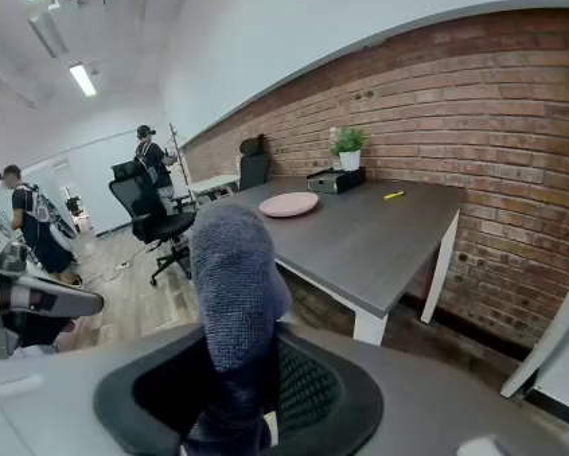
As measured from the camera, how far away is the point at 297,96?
125.4 centimetres

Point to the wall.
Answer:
(483,115)

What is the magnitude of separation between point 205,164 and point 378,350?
3633 mm

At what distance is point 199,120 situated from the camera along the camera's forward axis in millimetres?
2355

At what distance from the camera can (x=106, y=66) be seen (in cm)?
200.0

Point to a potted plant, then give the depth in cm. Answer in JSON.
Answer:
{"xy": [347, 143], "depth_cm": 96.3}

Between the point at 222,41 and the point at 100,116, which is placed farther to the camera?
the point at 100,116

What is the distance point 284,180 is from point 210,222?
1.42 meters

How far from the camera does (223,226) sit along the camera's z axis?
3.87 inches

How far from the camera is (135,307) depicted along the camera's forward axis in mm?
1465

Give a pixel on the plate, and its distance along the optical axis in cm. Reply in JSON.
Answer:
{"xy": [288, 205], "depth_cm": 92.7}

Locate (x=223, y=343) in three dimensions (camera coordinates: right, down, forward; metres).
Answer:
(-0.025, 0.052, 0.081)

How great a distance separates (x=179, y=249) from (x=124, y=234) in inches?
96.58

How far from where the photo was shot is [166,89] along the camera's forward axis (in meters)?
3.06

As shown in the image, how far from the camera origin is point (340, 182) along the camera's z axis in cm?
95.9

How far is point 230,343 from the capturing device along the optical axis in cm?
8.2

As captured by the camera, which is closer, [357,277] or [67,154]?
[357,277]

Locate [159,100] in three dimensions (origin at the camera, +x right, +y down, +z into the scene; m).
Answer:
(-2.576, -2.779, 3.356)

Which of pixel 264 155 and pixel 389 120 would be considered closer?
pixel 389 120

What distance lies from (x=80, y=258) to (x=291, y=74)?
13.912ft
